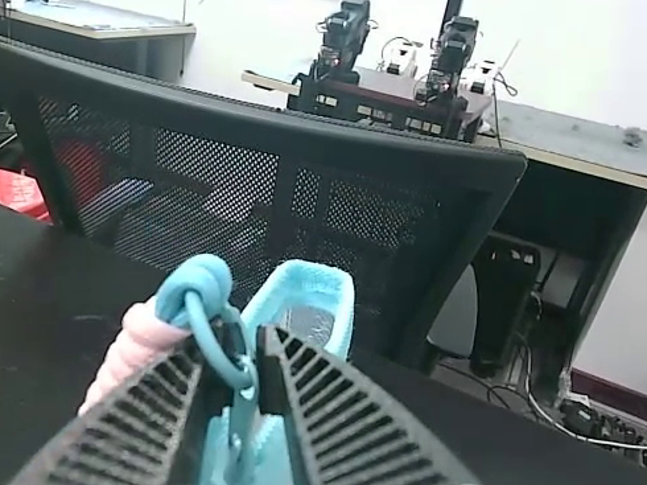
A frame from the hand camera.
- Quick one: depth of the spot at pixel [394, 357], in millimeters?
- 630mm.
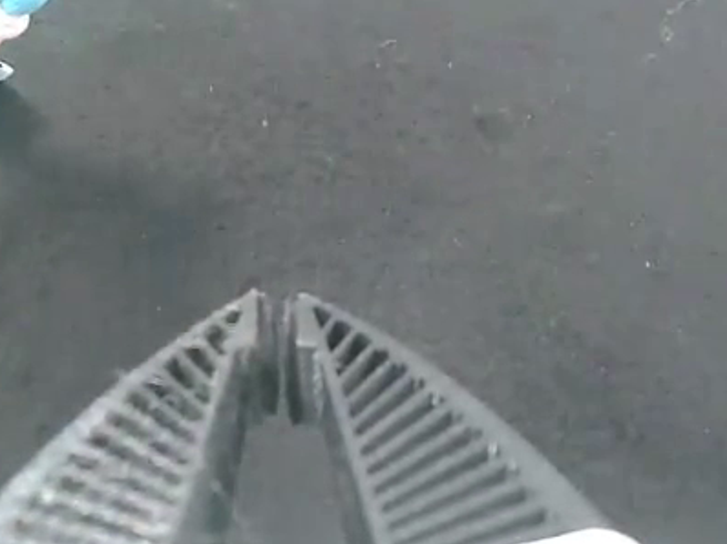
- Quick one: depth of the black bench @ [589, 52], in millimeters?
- 286mm.
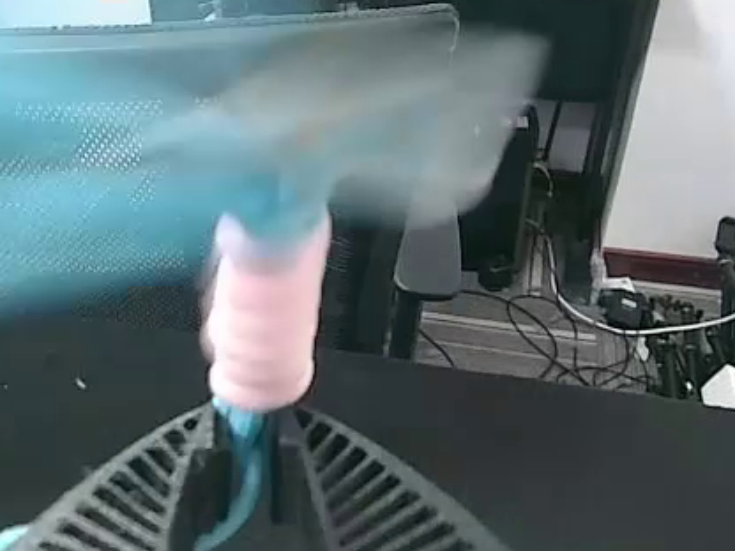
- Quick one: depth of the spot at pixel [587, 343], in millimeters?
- 1398mm.
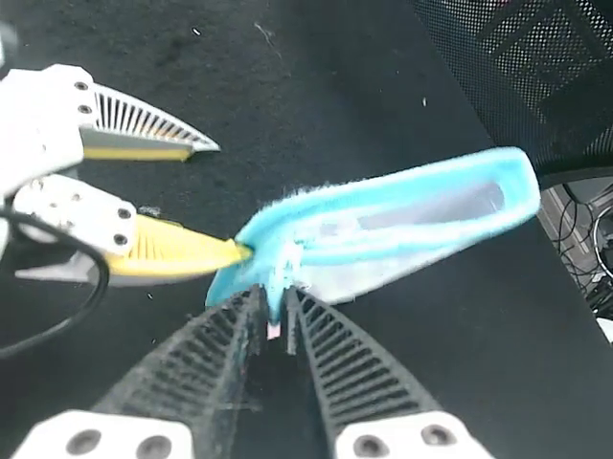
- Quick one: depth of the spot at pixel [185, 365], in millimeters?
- 97mm.
